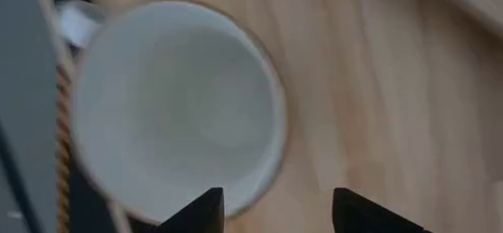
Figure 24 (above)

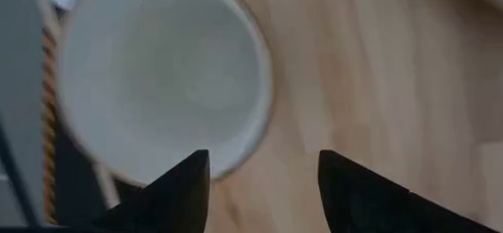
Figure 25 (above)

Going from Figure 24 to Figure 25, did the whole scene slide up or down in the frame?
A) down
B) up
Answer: B
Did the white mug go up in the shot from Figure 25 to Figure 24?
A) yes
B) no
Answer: B
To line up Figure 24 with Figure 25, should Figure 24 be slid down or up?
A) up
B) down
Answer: A
